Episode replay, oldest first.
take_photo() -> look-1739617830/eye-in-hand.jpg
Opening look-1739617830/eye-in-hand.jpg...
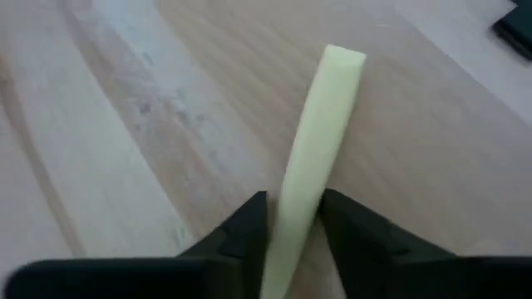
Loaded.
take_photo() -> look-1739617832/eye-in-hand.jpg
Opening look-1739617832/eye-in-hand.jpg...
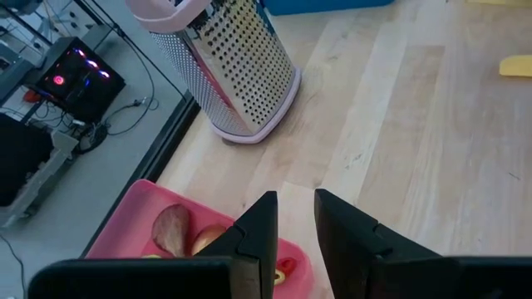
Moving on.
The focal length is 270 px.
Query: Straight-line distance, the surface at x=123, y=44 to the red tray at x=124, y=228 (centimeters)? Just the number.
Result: 310.7
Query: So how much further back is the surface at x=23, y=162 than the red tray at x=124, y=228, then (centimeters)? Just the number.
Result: 155.7
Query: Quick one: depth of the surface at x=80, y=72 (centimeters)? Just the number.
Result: 218.6
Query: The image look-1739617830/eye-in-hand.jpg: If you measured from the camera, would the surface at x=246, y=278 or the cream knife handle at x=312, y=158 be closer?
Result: surface at x=246, y=278
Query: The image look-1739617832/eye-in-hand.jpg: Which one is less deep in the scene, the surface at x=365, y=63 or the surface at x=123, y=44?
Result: surface at x=365, y=63
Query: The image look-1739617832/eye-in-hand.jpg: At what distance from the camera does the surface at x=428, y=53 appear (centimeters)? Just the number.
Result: 37.5
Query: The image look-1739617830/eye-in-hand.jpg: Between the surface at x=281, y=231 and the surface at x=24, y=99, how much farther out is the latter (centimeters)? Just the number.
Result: 2.1
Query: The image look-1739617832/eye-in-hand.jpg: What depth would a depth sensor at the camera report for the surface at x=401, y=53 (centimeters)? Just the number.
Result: 39.1
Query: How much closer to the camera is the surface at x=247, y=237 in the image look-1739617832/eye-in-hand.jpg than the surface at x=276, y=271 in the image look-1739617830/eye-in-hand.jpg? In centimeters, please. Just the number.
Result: 2.9
